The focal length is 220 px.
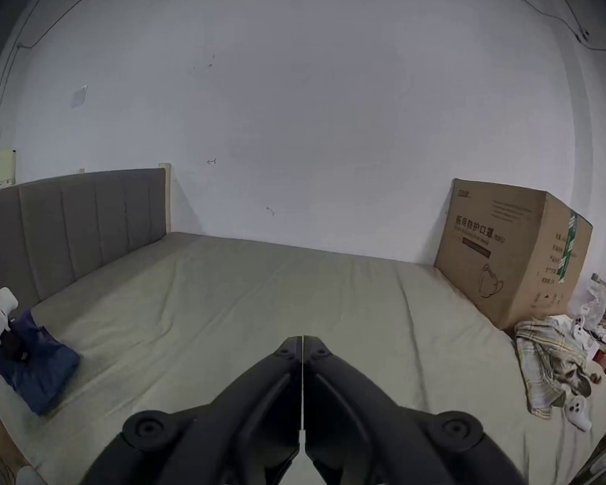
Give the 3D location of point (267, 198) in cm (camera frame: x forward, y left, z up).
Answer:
(105.4, 17.1, 21.3)

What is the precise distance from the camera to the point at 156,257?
0.773m

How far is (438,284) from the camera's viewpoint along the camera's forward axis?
0.849 m

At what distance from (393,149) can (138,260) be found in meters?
1.222

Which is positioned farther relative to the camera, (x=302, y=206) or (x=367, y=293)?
(x=302, y=206)

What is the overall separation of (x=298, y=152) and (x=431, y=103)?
73.5 centimetres

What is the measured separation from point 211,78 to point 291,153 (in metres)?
0.614

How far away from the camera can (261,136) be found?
3.178ft

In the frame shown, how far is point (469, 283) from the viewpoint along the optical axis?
0.764 metres

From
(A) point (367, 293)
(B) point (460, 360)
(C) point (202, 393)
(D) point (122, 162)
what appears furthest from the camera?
(D) point (122, 162)

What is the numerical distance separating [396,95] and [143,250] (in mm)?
1374

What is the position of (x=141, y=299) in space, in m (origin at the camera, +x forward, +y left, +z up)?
(0.496, 0.449, -0.156)

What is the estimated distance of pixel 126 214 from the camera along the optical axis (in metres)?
0.739

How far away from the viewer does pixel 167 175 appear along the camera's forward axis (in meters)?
1.009

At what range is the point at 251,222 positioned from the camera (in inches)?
43.09

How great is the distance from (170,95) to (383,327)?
1457 millimetres

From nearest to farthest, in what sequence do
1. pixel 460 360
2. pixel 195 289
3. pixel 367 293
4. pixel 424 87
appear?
pixel 460 360
pixel 195 289
pixel 367 293
pixel 424 87

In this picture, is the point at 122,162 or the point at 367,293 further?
the point at 122,162

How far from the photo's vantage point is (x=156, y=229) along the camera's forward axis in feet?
3.173

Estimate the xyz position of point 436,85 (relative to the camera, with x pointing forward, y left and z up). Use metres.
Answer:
(0.814, -0.683, 0.812)

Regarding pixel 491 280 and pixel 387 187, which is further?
pixel 387 187

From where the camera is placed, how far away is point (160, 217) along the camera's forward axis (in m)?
1.001

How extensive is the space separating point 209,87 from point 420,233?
1.341m
